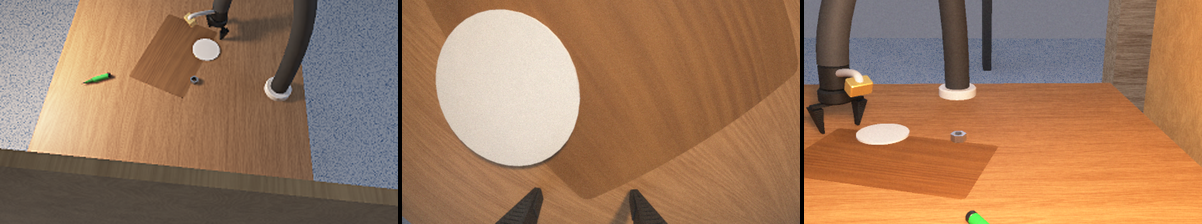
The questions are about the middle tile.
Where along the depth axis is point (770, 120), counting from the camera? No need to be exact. Estimated at 12 cm.
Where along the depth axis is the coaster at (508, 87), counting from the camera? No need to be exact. Estimated at 10 cm.
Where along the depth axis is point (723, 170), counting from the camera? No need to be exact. Estimated at 13 cm.
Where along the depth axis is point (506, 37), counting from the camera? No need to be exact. Estimated at 9 cm.
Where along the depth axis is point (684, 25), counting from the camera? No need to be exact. Estimated at 9 cm.
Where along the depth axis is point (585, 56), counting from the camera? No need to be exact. Estimated at 10 cm.
